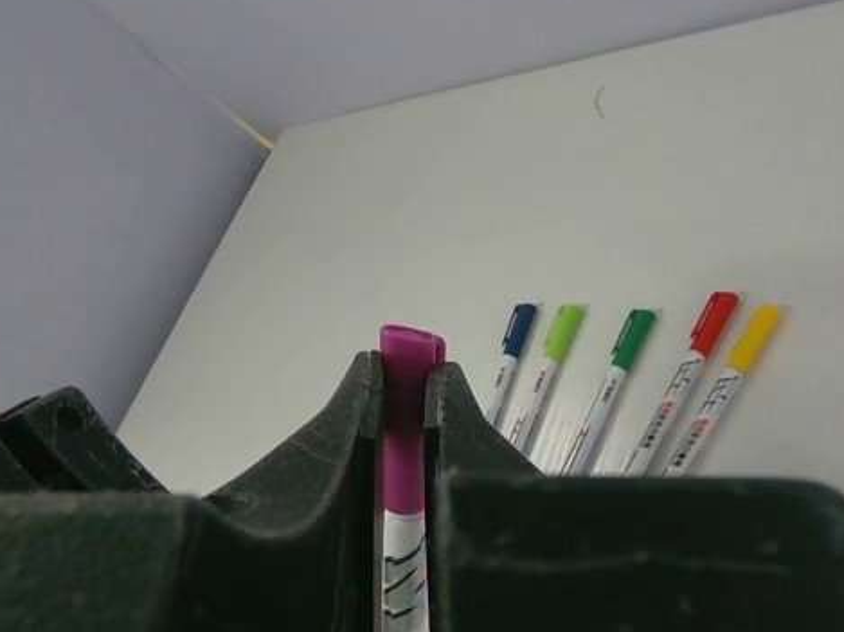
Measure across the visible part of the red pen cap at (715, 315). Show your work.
Real size ≈ 3.8 cm
Opposite edges: (698, 350), (727, 292)
Size in pixels = √((727 − 698)² + (350 − 292)²) = 65 px
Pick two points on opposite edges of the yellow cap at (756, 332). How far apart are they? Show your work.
Real size ≈ 4.1 cm
Opposite edges: (736, 368), (773, 304)
Size in pixels = √((773 − 736)² + (368 − 304)²) = 74 px
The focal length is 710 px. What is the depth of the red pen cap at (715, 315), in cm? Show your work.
Distance from the camera = focal length × real size ÷ size in pixels = 710 × 3.8 ÷ 65 = 41.5 cm
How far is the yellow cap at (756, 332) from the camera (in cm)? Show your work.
Distance from the camera = focal length × real size ÷ size in pixels = 710 × 4.1 ÷ 74 = 39.3 cm
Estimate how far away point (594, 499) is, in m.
0.034
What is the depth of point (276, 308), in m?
0.700
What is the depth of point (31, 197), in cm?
74.9
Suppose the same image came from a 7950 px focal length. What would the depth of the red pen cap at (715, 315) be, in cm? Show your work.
Distance from the camera = focal length × real size ÷ size in pixels = 7950 × 3.8 ÷ 65 = 464.8 cm
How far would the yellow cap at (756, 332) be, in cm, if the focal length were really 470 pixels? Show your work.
Distance from the camera = focal length × real size ÷ size in pixels = 470 × 4.1 ÷ 74 = 26.0 cm
